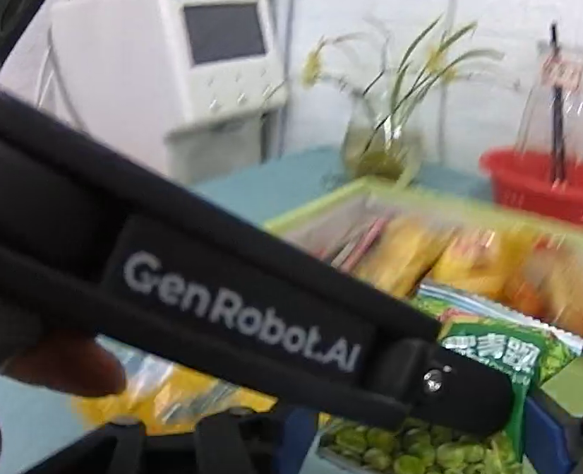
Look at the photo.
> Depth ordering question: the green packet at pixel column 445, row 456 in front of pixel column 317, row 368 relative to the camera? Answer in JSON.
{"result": false}
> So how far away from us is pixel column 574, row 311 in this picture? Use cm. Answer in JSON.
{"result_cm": 23.3}
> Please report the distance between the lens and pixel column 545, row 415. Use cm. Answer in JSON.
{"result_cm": 10.3}
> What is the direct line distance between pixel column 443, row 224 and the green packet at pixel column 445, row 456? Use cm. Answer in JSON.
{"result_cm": 28.0}
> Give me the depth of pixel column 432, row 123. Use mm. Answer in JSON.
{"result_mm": 752}
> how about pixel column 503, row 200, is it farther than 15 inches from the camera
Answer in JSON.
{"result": true}
